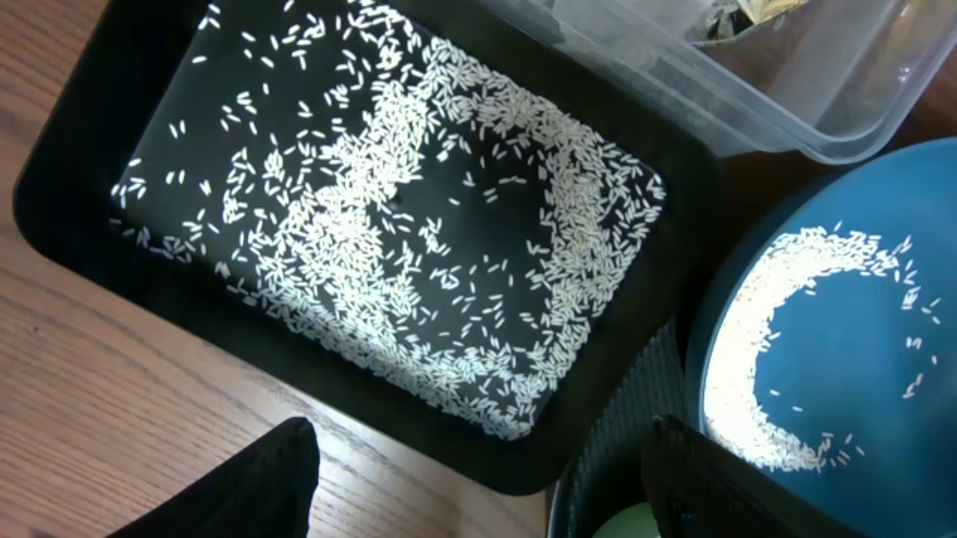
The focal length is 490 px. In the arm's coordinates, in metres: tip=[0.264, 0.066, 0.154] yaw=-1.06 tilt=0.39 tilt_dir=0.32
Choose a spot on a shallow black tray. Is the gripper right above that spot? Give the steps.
Shallow black tray: at (135, 53)
Where the gripper would land: (457, 310)
Offset right in the image ≈ -0.148 m
Offset up in the image ≈ 0.121 m
Image right, in the arm's axes = (cos(yaw), sin(yaw)) = (cos(-1.06), sin(-1.06)) = (0.489, -0.872)
Image up, in the arm's axes = (-sin(yaw), cos(yaw)) = (0.872, 0.489)
Move = offset right × image right + offset up × image up = -0.148 × (0.489, -0.872) + 0.121 × (0.872, 0.489) = (0.033, 0.188) m
New position = tip + move = (0.264, 0.066) + (0.033, 0.188) = (0.297, 0.254) m
Length of the move = √(0.033² + 0.188²) = 0.191 m
Lined up (within 0.02 m)? 0.191 ≥ 0.02, so no
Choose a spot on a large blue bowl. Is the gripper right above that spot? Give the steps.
Large blue bowl: at (839, 365)
Where the gripper would land: (457, 310)
Offset right in the image ≈ 0.212 m
Offset up in the image ≈ -0.029 m
Image right, in the arm's axes = (cos(yaw), sin(yaw)) = (cos(-1.06), sin(-1.06)) = (0.489, -0.872)
Image up, in the arm's axes = (-sin(yaw), cos(yaw)) = (0.872, 0.489)
Move = offset right × image right + offset up × image up = 0.212 × (0.489, -0.872) + (-0.029) × (0.872, 0.489) = (0.078, -0.199) m
New position = tip + move = (0.264, 0.066) + (0.078, -0.199) = (0.342, -0.133) m
Length of the move = √(0.078² + (-0.199)²) = 0.214 m
Lined up (within 0.02 m)? 0.214 ≥ 0.02, so no
